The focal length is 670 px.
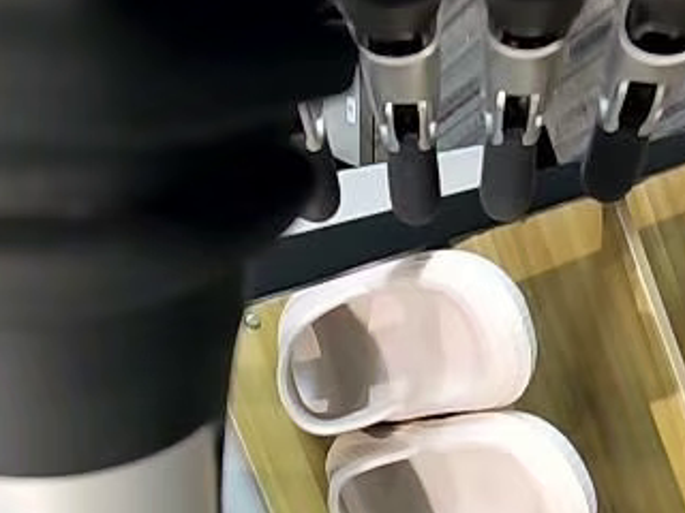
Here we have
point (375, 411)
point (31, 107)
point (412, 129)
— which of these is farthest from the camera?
point (375, 411)

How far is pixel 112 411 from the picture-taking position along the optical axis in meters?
0.06

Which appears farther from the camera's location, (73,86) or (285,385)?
(285,385)

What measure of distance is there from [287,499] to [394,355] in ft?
0.63

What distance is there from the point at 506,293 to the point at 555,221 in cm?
20.6

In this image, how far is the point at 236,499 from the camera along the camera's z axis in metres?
0.53

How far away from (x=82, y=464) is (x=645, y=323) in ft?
1.67

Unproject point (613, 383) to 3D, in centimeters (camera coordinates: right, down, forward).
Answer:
(21.8, 10.2, 52.1)

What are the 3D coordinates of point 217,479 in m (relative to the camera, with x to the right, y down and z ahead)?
(-0.014, 0.024, 0.071)

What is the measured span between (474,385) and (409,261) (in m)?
0.08

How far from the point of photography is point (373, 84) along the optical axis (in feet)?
0.45

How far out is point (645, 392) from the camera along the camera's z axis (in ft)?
1.65

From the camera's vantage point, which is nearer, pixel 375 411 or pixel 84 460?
pixel 84 460

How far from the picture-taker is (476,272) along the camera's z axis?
360mm

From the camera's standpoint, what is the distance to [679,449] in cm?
49.4

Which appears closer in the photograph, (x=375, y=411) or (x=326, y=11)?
(x=326, y=11)

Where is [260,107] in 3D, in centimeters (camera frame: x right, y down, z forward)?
(-0.7, -1.2, 5.9)

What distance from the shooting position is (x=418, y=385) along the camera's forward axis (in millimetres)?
405

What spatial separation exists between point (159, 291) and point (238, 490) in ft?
1.70

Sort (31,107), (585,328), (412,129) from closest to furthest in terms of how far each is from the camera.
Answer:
(31,107), (412,129), (585,328)

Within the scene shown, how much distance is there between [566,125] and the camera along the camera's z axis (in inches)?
33.12

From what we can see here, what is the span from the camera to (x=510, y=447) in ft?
1.14
